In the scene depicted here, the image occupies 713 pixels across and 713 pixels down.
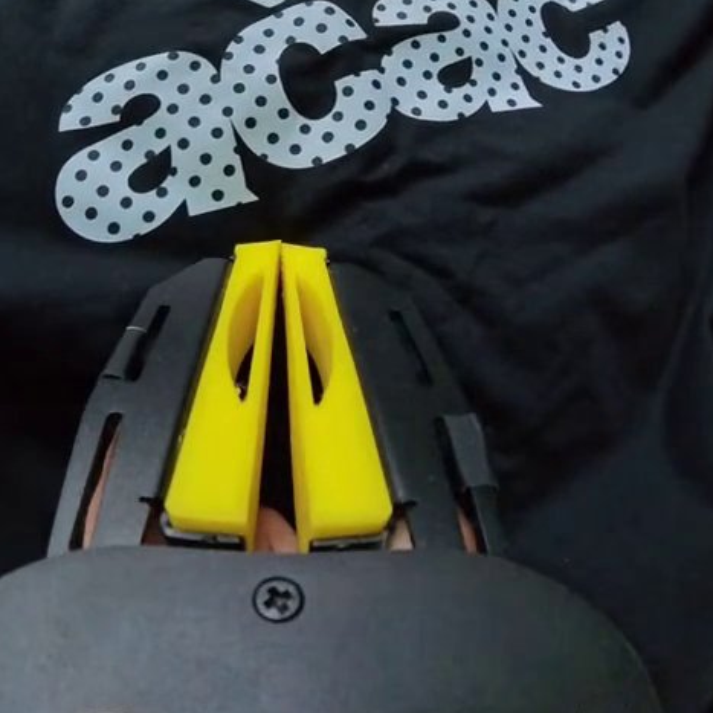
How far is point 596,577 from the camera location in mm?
194

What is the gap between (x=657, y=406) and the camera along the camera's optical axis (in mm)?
213

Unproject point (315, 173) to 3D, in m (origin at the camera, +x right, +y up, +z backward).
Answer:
(-0.017, 0.079, -0.174)

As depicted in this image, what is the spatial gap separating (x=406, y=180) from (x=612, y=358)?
137 mm

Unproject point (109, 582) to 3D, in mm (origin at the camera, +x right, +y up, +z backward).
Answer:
(-32, -33, -49)

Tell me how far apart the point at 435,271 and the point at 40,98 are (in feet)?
0.655

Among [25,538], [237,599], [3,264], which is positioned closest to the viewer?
[237,599]

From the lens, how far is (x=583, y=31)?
7.89 inches

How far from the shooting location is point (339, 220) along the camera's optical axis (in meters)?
0.176

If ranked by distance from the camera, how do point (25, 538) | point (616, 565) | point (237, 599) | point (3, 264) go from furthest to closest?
1. point (616, 565)
2. point (25, 538)
3. point (3, 264)
4. point (237, 599)

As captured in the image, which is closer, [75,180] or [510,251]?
[75,180]

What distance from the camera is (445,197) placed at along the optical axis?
0.602ft

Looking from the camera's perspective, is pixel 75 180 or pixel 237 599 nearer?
pixel 237 599

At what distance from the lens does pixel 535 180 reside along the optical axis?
19.2 centimetres

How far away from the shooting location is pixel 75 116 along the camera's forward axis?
0.143m

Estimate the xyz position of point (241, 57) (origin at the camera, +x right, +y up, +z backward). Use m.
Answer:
(-0.050, 0.137, -0.160)

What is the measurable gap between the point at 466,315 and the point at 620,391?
101mm

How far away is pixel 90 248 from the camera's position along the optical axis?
0.150m

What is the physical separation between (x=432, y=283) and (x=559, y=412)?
9.0cm

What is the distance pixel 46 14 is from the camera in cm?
12.7

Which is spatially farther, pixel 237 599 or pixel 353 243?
pixel 353 243

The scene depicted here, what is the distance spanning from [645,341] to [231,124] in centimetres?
23.5
